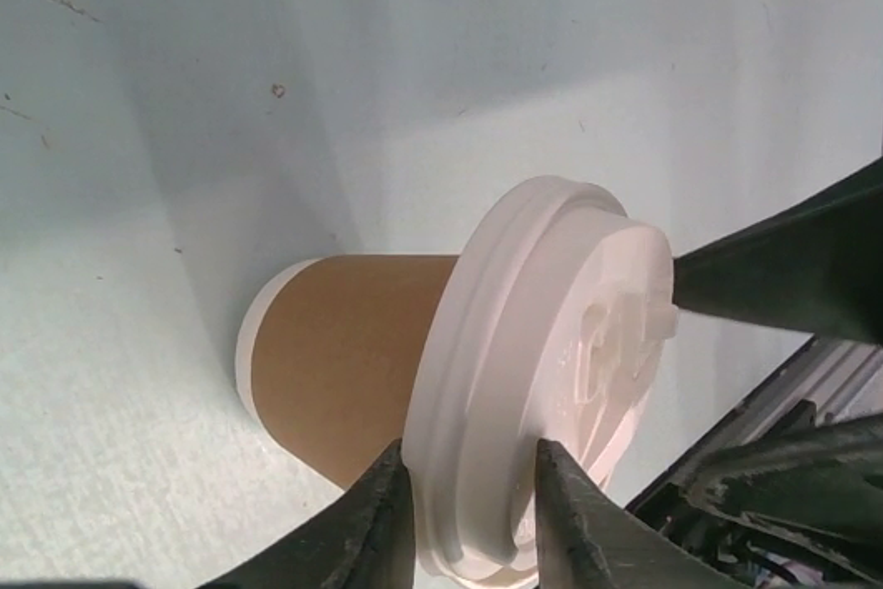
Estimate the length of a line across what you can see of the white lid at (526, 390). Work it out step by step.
Real size: about 8.6 cm
Endpoints: (452, 578), (606, 193)
Size in pixels = sqrt((606 - 452)^2 + (578 - 193)^2) = 415 px
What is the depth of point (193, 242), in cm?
20.3
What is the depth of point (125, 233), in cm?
18.9
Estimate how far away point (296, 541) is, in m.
0.092
